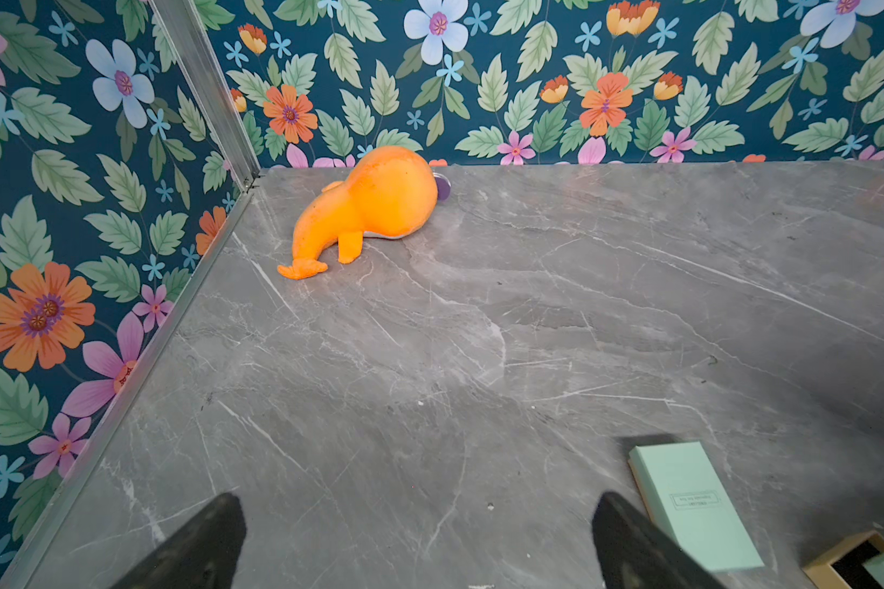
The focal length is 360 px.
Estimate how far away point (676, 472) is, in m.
0.276
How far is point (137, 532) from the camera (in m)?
0.300
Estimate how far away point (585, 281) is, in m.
0.431
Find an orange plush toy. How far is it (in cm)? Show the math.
Pixel: (382, 203)
Edge pixels: (286, 276), (427, 163)
Size in the image = sqrt((427 - 286)^2 + (276 - 163)^2) = 181 px
Physical size ≈ 21.9 cm
Depth = focal length * physical size / size in the image = 360 * 21.9 / 181 = 43.6 cm
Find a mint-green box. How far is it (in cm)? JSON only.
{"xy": [687, 501], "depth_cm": 26.4}
